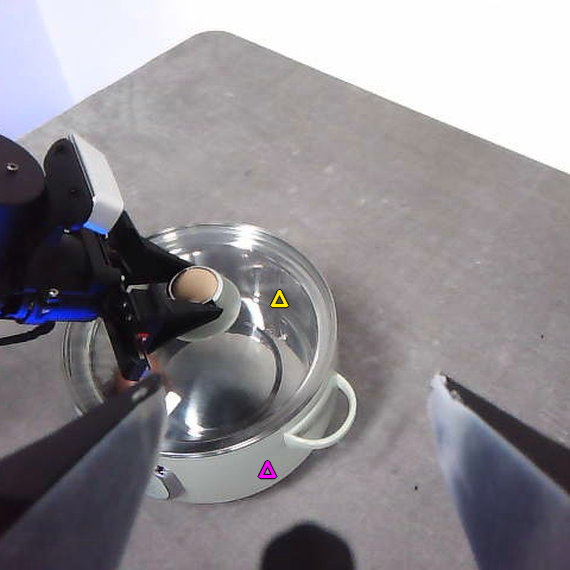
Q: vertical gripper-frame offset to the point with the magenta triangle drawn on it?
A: 24.5cm down
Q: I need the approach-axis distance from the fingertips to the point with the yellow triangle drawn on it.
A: around 39.0cm
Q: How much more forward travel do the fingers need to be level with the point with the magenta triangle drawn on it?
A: around 25.8cm
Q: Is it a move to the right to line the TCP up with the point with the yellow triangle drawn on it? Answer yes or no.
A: no
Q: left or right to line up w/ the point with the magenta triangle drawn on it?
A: left
